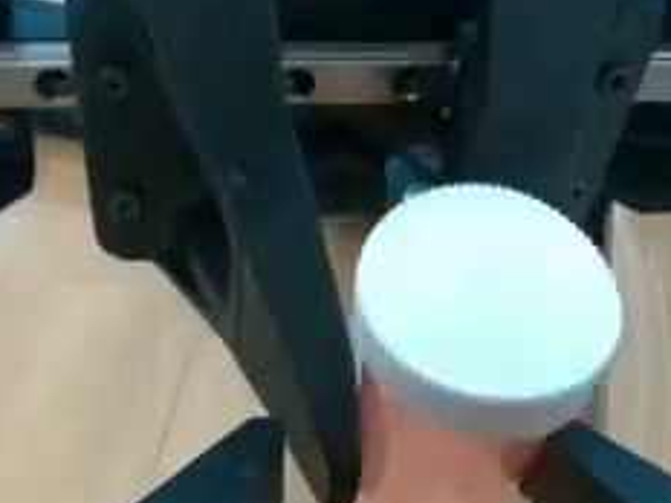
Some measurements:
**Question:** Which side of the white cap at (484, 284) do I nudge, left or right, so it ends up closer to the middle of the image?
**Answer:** right

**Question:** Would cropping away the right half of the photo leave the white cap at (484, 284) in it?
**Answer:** no

